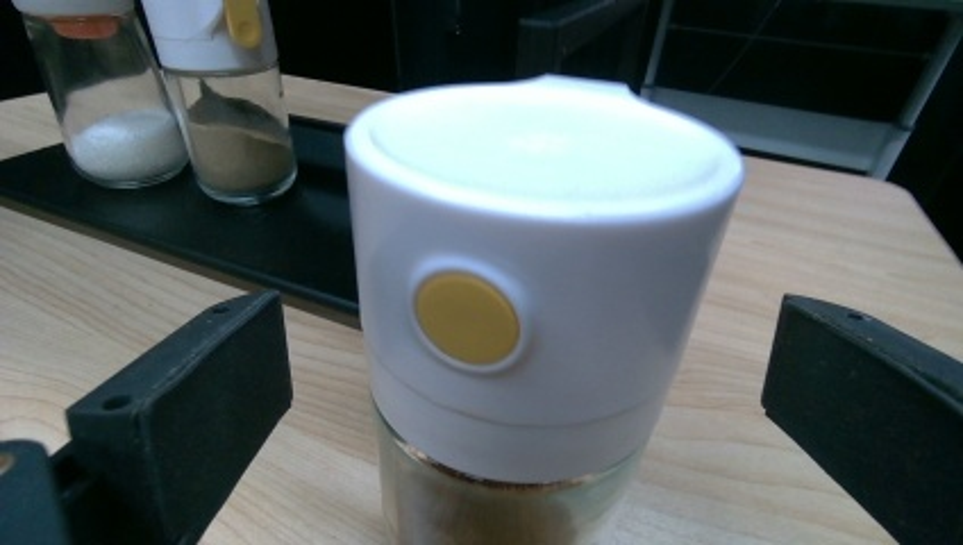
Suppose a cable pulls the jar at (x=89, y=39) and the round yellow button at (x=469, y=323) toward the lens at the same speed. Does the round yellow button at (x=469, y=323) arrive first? yes
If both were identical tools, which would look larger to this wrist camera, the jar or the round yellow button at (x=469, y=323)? the round yellow button
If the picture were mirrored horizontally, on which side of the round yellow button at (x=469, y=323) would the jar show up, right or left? right
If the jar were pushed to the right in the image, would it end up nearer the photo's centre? yes
